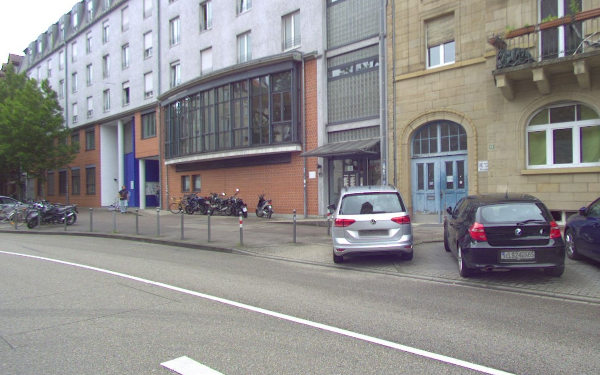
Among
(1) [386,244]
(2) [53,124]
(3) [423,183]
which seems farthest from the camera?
(2) [53,124]

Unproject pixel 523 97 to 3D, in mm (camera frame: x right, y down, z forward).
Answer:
(6690, -2622, 12000)

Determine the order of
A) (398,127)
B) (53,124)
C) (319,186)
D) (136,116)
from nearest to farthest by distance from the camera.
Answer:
1. (398,127)
2. (319,186)
3. (136,116)
4. (53,124)

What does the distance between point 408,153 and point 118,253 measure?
33.3 ft

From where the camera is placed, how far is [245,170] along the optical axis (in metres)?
22.3

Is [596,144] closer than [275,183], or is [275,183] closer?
[596,144]

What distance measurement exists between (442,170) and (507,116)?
2997 millimetres

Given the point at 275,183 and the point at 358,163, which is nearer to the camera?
the point at 358,163

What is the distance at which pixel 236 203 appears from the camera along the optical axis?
20878mm

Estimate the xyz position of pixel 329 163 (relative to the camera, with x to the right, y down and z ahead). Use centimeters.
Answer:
(136, -105, 1875)

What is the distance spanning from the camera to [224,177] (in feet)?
77.7

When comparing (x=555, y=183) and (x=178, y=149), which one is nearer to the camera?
(x=555, y=183)

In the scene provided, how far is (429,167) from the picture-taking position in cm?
1507

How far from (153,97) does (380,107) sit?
62.8ft

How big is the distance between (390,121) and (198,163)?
1341 centimetres

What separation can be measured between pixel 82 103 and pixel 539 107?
38.3 m

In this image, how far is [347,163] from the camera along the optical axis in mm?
19765

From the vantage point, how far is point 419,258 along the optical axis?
9268mm

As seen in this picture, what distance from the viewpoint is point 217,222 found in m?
20.2

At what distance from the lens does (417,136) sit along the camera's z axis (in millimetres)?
16496

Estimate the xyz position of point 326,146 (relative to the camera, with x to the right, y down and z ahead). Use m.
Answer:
(1.18, -1.75, 18.30)

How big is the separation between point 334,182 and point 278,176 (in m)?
3.04

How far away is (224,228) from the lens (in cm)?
1733
